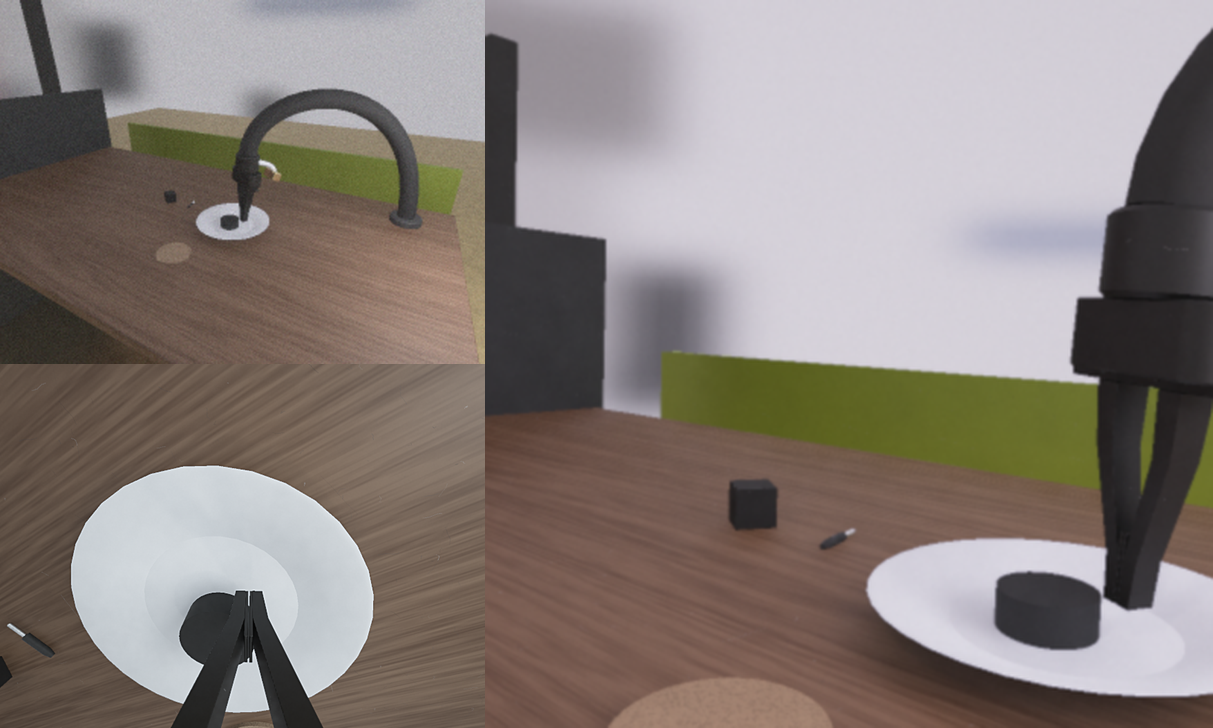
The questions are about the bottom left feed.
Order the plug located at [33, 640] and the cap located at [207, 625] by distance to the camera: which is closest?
The cap is in front.

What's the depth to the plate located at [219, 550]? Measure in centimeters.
Maybe 14.9 cm.

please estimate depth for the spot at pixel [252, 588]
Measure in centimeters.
Its depth is about 15.9 cm.

